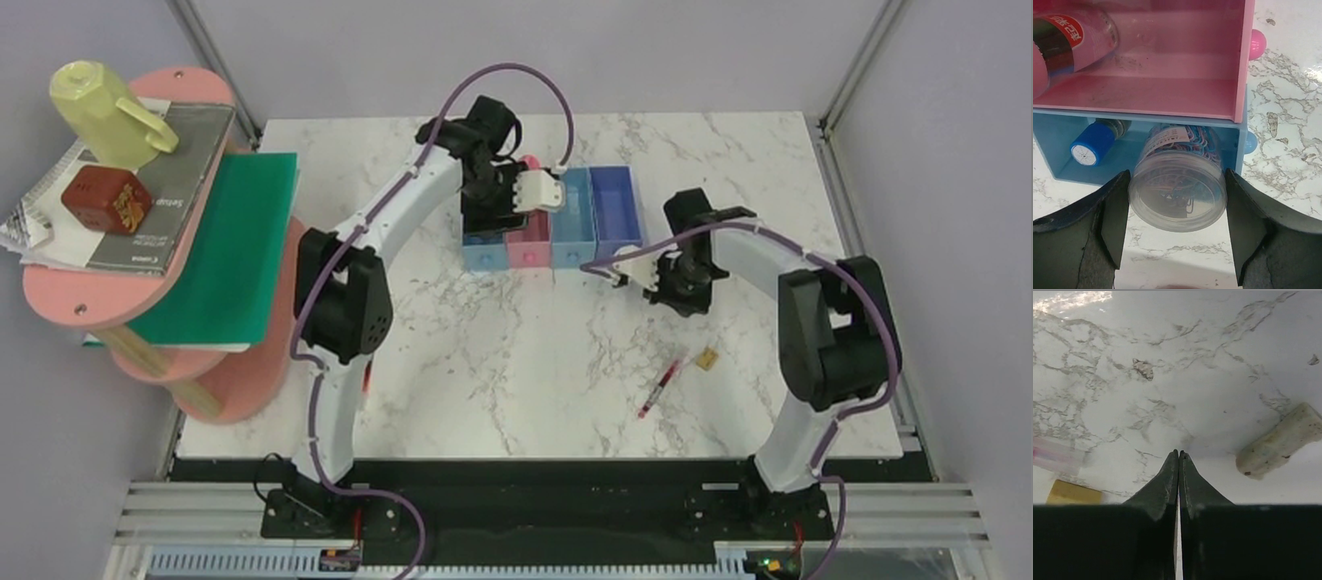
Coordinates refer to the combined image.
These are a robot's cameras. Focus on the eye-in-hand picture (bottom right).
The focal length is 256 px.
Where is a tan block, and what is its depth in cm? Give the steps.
Location: (1072, 492)
Edges: (1049, 492), (1101, 492)
Size in pixels = 1101 - 1049 = 52 px
Actual size: about 3.3 cm
Distance = focal length * actual size / size in pixels = 256 * 3.3 / 52 = 16.2 cm
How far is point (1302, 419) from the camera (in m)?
0.13
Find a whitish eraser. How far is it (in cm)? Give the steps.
Location: (1284, 440)
Edges: (1242, 473), (1320, 414)
Size in pixels = sqrt((1320 - 1242)^2 + (473 - 414)^2) = 98 px
Actual size: about 5.4 cm
Distance = focal length * actual size / size in pixels = 256 * 5.4 / 98 = 14.1 cm
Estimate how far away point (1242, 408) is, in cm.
13.8
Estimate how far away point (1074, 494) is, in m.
0.17
